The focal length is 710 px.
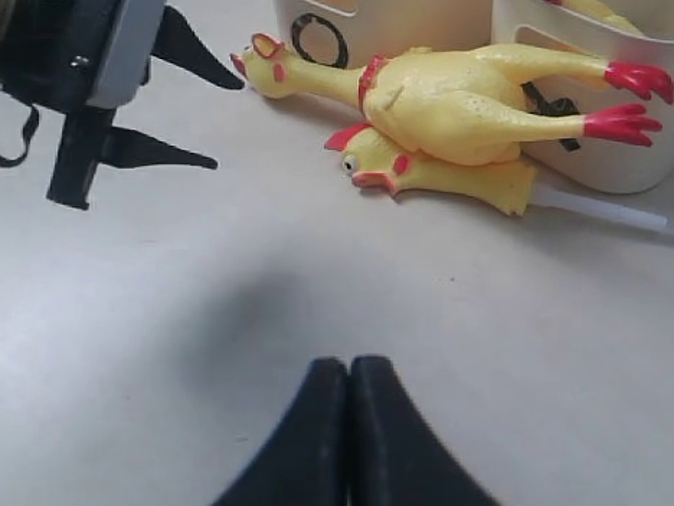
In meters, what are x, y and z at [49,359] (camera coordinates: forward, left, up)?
(0.467, 0.185, -0.068)

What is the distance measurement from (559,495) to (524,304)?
0.13 metres

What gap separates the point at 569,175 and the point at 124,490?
381mm

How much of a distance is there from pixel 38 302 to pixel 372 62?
11.66 inches

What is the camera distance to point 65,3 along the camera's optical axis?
34.3 cm

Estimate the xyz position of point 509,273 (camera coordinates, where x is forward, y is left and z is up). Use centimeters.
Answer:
(49.5, -12.0, -1.4)

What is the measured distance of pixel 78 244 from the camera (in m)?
0.53

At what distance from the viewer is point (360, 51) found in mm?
572

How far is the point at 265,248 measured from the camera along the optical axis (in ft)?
1.71

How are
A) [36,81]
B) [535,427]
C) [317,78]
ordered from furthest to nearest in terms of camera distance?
[317,78], [535,427], [36,81]

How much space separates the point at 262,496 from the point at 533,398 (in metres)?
0.38

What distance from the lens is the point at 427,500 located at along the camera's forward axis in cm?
7.6

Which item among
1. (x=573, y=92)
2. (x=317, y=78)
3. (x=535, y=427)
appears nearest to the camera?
(x=535, y=427)

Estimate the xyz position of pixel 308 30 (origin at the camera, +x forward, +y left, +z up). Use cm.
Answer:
(59.6, 2.4, 18.9)

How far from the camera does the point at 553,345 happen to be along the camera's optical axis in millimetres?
455

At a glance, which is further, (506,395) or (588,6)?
(588,6)

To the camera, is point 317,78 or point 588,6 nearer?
point 588,6

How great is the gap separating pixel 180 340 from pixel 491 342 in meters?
0.20

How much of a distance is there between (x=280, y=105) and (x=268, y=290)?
211 mm

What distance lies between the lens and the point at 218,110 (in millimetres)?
634

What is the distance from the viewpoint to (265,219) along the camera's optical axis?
541mm

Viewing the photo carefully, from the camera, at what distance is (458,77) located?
0.49 metres

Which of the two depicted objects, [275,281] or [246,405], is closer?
[246,405]
